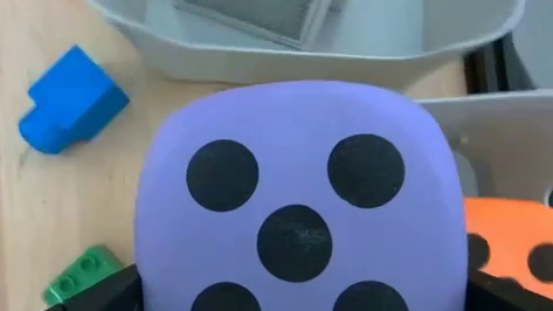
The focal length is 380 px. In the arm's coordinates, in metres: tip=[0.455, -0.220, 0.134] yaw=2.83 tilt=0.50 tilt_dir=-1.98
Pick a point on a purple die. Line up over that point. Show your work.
Purple die: at (297, 242)
Going straight down, the gripper lands at: (291, 271)
Error right in the picture ~ -0.002 m
Error up in the picture ~ 0.007 m
Picture right, in the arm's axes = (cos(yaw), sin(yaw)) = (cos(2.83), sin(2.83)) = (-0.952, 0.307)
Picture up, in the arm's axes = (-sin(yaw), cos(yaw)) = (-0.307, -0.952)
Move = error right * picture right + error up * picture up = -0.002 * (-0.952, 0.307) + 0.007 * (-0.307, -0.952) = (0.000, -0.007) m
Goal = tip + move = (0.455, -0.220) + (0.000, -0.007) = (0.455, -0.227) m
Length of the move = sqrt(0.000**2 + (-0.007)**2) = 0.007 m
Lined up to begin with (within 0.02 m)? 0.007 < 0.02, so yes
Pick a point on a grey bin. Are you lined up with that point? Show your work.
Grey bin: at (546, 146)
Going straight down, the gripper lands at: (291, 271)
Error right in the picture ~ 0.139 m
Error up in the picture ~ 0.060 m
Picture right, in the arm's axes = (cos(yaw), sin(yaw)) = (cos(2.83), sin(2.83)) = (-0.952, 0.307)
Picture up, in the arm's axes = (-sin(yaw), cos(yaw)) = (-0.307, -0.952)
Move = error right * picture right + error up * picture up = 0.139 * (-0.952, 0.307) + 0.060 * (-0.307, -0.952) = (-0.151, -0.014) m
Goal = tip + move = (0.455, -0.220) + (-0.151, -0.014) = (0.304, -0.234) m
Length of the move = sqrt((-0.151)**2 + (-0.014)**2) = 0.152 m
Lined up (within 0.02 m)? 0.152 >= 0.02, so no
